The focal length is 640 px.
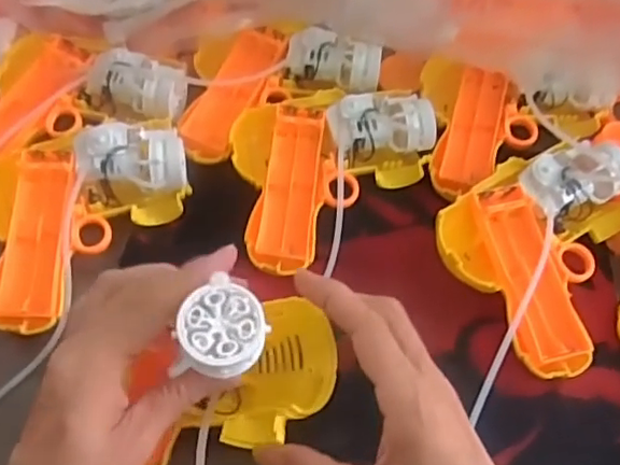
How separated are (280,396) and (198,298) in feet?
0.248

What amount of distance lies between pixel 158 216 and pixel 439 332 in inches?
7.51

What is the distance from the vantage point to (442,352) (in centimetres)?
38.6

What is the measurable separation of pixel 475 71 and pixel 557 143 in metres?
0.086

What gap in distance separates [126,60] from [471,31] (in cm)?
24.8

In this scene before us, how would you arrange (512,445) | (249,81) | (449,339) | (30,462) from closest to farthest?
(30,462) → (512,445) → (449,339) → (249,81)

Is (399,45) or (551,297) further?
(399,45)

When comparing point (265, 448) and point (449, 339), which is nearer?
point (265, 448)

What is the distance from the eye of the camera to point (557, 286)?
1.240 ft

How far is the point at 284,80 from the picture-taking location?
459 mm

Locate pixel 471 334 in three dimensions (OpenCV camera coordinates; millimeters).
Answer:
(97, 61, 385)

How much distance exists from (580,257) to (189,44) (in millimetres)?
323

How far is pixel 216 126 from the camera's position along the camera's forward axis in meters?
0.446

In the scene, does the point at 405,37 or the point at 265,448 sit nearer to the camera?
the point at 265,448

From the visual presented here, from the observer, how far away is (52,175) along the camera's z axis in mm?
405

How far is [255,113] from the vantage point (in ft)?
1.430

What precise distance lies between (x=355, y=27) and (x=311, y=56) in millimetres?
41

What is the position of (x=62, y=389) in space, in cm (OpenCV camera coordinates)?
(-9.9, 6.3, 25.6)

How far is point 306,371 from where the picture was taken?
0.308 metres

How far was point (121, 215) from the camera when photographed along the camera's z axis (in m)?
0.413

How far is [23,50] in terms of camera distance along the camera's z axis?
1.536 ft

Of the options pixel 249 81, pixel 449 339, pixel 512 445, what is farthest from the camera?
pixel 249 81

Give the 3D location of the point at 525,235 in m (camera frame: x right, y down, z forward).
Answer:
(0.132, 0.002, 0.390)
